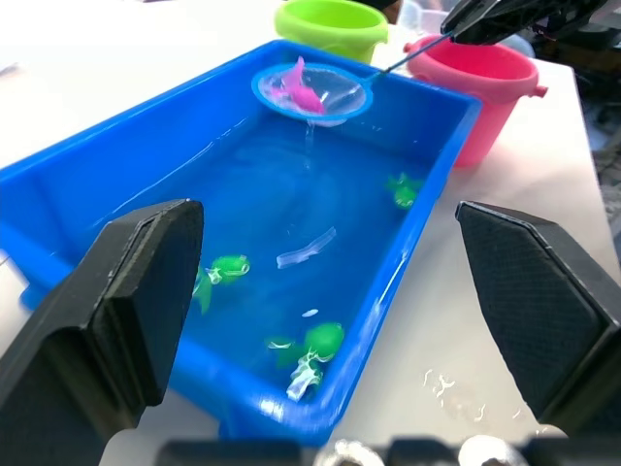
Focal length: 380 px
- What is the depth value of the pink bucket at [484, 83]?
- 301 millimetres
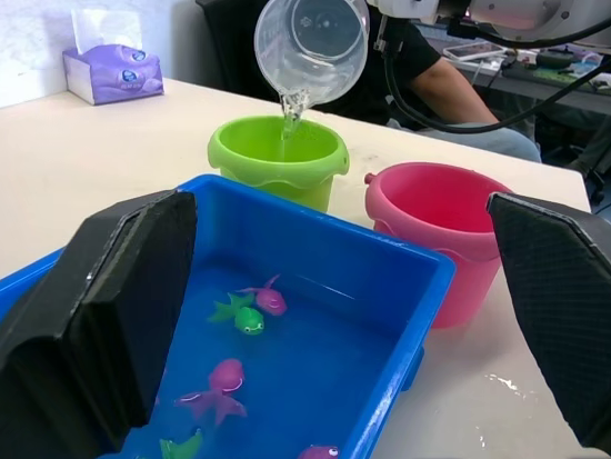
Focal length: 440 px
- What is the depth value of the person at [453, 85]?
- 903 millimetres
